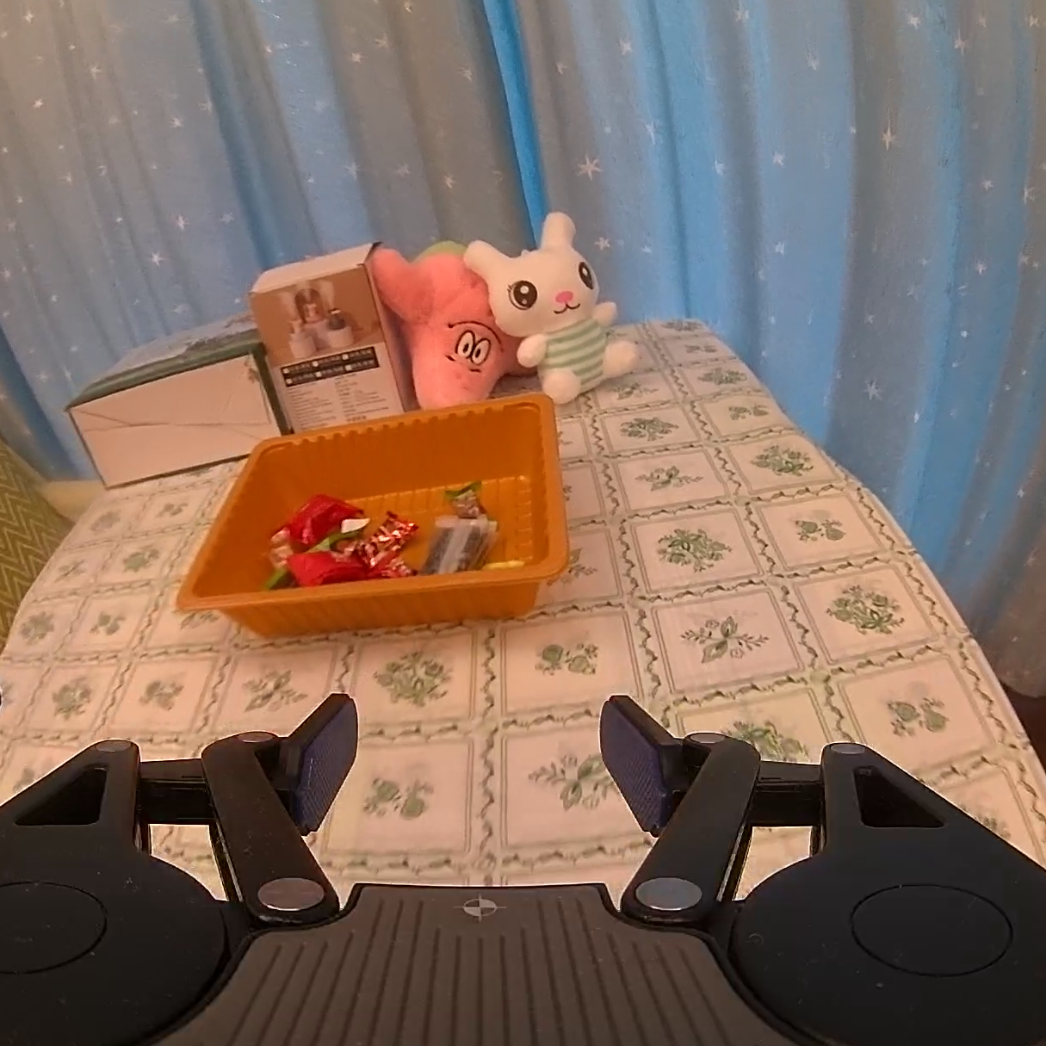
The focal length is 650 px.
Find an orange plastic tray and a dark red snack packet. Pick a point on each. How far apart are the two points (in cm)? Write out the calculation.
Orange plastic tray: at (382, 466), depth ≈ 56.5 cm
Dark red snack packet: at (319, 516), depth ≈ 52.7 cm
Gap in the image plane ≈ 6.6 cm
Depth gap = 56.5 - 52.7 = 3.8 cm
Total distance = √(gap in the image plane² + depth gap²) = √(6.6² + 3.8²) = 7.6 cm
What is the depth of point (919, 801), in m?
0.066
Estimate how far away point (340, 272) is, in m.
0.607
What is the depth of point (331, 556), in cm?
47.2
